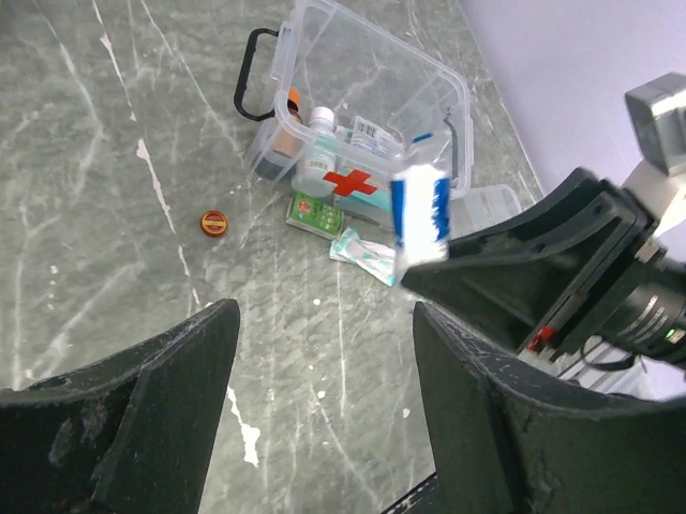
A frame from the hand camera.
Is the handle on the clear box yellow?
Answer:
No, the handle on the clear box is black.
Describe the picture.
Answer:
A black robot gripper holds a blurry blue-and-white item near a clear box with a red cross, with a few small items lying on a grey marbled surface.
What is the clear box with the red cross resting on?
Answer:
A grey marbled surface.
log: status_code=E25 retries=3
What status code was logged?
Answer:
The logged status code was E25.
does the green packet near (314,212) sit further than 0.3 metres away from the lens
Return a boolean.
Answer:
True
